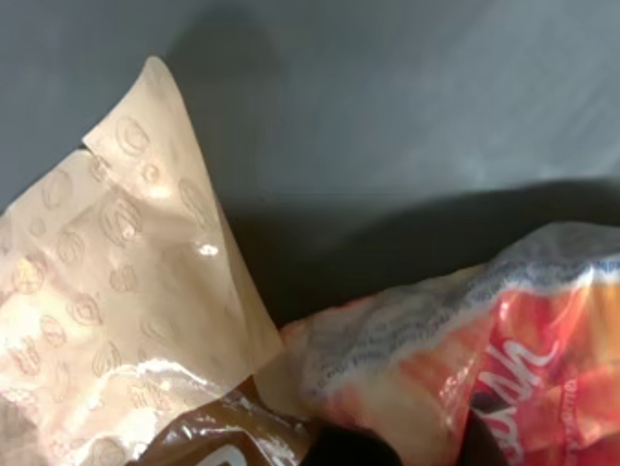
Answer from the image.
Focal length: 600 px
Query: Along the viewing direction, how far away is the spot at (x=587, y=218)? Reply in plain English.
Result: The spot at (x=587, y=218) lies at roughly 0.096 m from the camera.
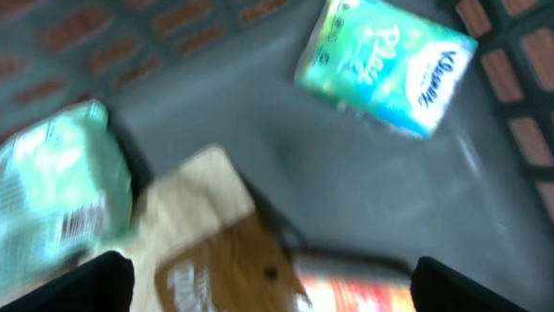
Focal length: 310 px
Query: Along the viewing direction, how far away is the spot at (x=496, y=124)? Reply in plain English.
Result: The spot at (x=496, y=124) lies at roughly 0.167 m from the camera.
